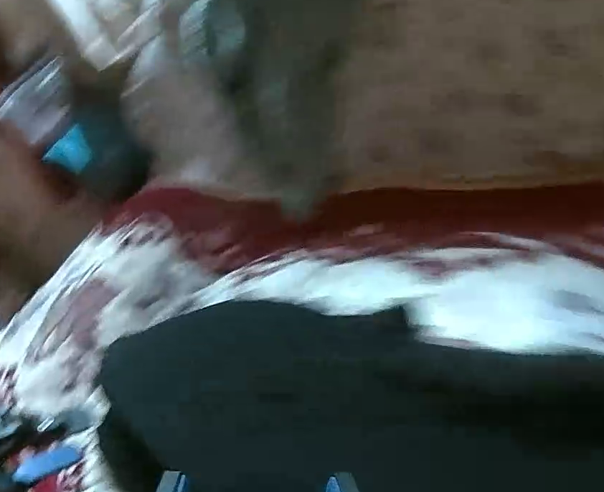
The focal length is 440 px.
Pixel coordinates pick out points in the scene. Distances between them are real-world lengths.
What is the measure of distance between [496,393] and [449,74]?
323 mm

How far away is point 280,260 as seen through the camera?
0.52m

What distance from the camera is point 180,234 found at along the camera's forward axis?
65.8 centimetres

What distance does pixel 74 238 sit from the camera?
1390 mm

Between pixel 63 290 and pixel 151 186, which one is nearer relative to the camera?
pixel 63 290

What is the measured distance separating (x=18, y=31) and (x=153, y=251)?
0.92m

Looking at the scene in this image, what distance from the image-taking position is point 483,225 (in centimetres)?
35.5

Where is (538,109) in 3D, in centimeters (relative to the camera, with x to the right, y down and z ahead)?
(20.5, -13.2, 33.5)

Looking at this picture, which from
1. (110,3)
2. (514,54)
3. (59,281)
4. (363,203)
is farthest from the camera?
(110,3)

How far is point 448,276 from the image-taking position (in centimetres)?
31.7

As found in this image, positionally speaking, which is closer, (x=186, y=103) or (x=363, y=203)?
(x=363, y=203)

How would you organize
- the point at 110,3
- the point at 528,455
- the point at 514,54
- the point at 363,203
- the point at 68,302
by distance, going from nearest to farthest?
the point at 528,455 → the point at 514,54 → the point at 363,203 → the point at 68,302 → the point at 110,3

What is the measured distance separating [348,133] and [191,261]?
293mm

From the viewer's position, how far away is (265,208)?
24.57 inches

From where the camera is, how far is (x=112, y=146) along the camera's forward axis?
1078mm

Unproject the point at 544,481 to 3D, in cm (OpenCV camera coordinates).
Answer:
(10.7, 8.9, 14.5)

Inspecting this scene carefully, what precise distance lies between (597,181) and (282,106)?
1.130 feet

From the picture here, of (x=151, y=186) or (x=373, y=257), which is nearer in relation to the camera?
(x=373, y=257)

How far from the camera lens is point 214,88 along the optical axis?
23.56 inches

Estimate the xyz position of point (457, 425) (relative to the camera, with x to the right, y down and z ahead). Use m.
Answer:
(0.076, 0.080, 0.186)

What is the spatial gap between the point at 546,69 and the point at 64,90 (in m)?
1.04

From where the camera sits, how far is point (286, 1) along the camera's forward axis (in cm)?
48.4

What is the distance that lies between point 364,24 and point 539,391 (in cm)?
42.5
